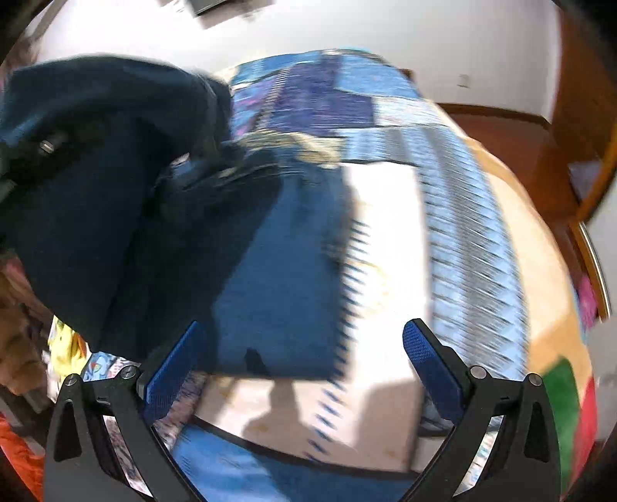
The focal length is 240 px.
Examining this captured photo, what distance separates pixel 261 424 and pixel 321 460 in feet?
0.16

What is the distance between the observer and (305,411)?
134mm

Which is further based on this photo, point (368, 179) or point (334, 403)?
point (368, 179)

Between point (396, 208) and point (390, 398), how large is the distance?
16.3 centimetres

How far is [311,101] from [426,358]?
462mm

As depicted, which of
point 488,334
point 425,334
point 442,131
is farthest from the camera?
point 442,131

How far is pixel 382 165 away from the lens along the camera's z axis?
24.4 centimetres

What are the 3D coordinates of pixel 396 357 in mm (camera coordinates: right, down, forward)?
(64, 68, 140)

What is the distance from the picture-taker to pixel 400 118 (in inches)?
13.02

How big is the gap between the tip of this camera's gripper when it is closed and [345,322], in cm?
4.5

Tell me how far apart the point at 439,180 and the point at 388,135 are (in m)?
0.13

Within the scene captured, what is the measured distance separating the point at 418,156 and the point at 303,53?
1.662 ft

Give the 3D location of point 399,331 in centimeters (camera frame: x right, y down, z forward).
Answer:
(6.9, 5.3, 14.9)

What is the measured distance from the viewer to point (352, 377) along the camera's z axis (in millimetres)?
141

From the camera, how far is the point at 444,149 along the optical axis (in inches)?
9.31

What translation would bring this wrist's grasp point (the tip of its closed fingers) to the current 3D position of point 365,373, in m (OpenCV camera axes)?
(0.042, 0.042, 0.011)

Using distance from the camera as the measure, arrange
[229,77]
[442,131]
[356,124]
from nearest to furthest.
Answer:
[442,131] < [356,124] < [229,77]

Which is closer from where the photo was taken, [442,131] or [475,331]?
[475,331]

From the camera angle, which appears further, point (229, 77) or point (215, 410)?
point (229, 77)

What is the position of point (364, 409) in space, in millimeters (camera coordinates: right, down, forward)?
(41, 99, 126)

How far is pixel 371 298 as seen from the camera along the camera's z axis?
0.552 feet

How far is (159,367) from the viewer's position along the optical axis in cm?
6.7

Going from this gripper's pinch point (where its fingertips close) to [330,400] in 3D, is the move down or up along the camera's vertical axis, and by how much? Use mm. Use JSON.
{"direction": "down", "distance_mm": 59}

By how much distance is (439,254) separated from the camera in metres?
0.17

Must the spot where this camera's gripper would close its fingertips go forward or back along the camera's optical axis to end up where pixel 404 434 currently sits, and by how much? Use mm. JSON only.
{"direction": "back", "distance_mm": 20}

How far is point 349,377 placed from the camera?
14.1cm

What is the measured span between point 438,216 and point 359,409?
0.564 ft
